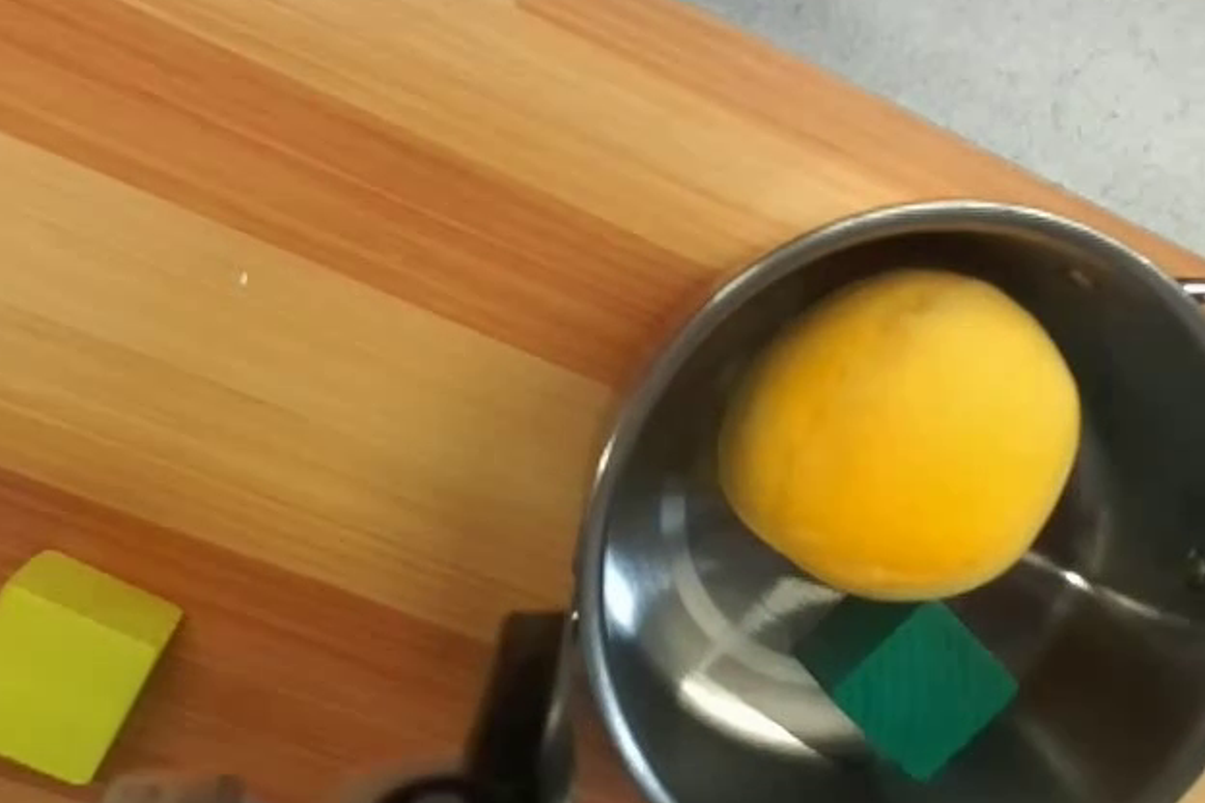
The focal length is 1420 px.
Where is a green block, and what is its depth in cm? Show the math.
Position in the image: (927, 693)
Edges: (839, 606), (970, 743)
Span in the image = sqrt((970 - 839)^2 + (743 - 606)^2) = 190 px
Physical span: about 3.9 cm
Depth = focal length * physical span / span in the image = 1420 * 3.9 / 190 = 29.1 cm
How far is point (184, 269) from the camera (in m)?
0.279
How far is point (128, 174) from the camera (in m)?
0.273
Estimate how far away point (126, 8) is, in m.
0.266
